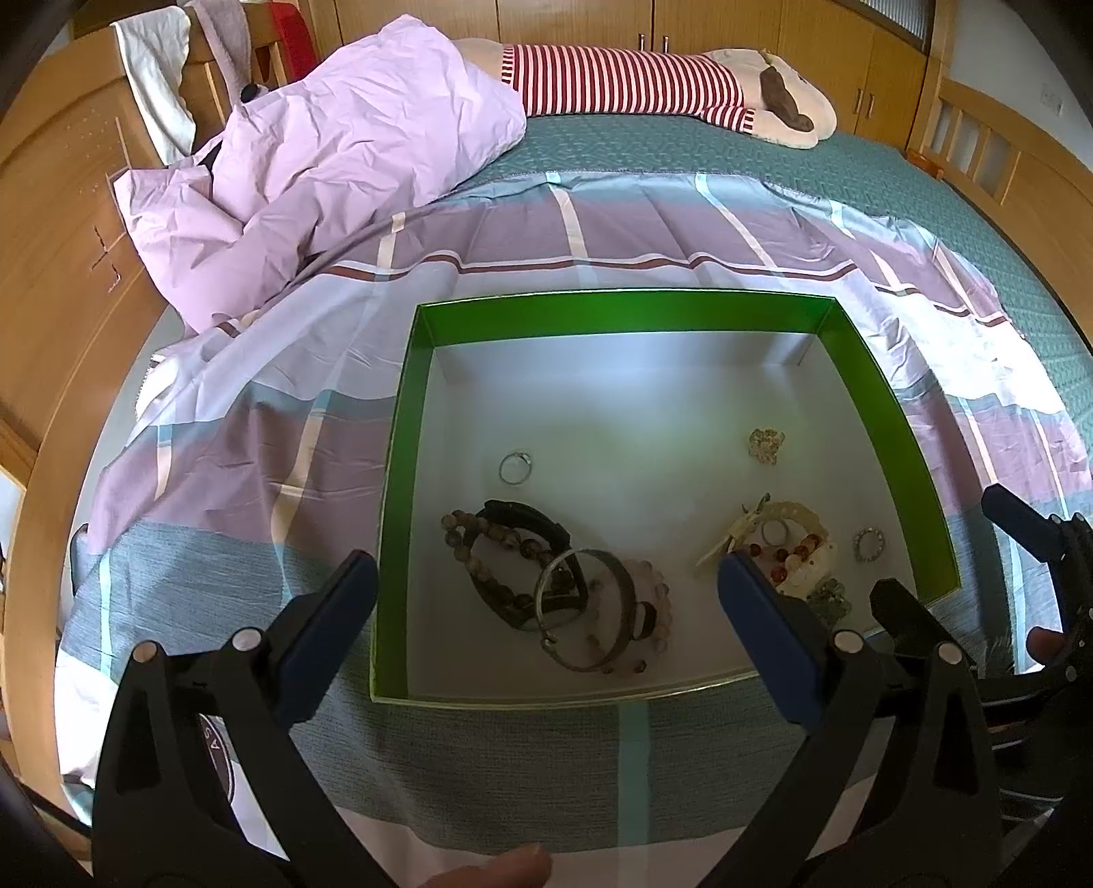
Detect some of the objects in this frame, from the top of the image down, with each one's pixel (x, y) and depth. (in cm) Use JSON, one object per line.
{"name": "pink blanket", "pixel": [395, 119], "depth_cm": 37.1}
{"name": "green box", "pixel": [602, 299], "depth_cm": 22.9}
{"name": "silver ring", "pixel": [514, 468], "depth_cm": 24.8}
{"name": "silver bangle", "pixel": [626, 587], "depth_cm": 20.5}

